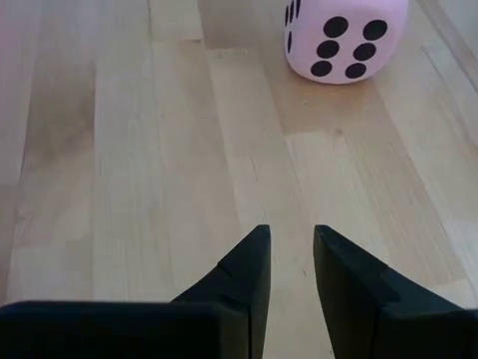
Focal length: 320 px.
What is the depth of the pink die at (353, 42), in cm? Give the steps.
True span ≈ 8.6 cm
Endpoints: (284, 42), (397, 42)
Span in the image = 397 − 284 = 113 px
Depth = focal length × true span ÷ span in the image = 320 × 8.6 ÷ 113 = 24.4 cm
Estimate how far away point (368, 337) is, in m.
0.064
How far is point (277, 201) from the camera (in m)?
0.219
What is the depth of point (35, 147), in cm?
22.5
